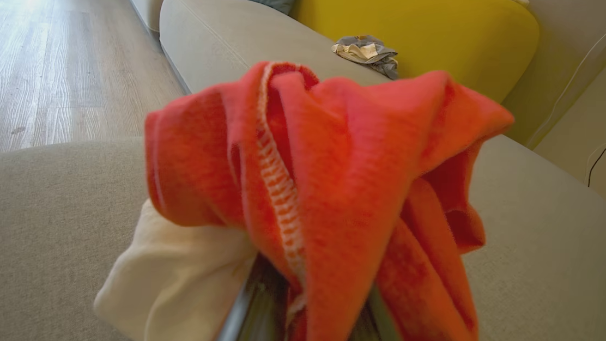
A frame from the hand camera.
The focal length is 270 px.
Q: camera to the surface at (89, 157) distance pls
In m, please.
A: Roughly 0.271 m.
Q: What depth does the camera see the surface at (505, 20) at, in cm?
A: It's roughly 73.8 cm from the lens.
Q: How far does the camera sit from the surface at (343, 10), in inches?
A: It's roughly 41.7 in from the lens.
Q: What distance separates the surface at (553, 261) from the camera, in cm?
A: The depth is 31.2 cm.
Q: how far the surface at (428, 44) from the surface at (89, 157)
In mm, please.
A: Approximately 915 mm.
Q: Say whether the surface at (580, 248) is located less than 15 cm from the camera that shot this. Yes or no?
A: no
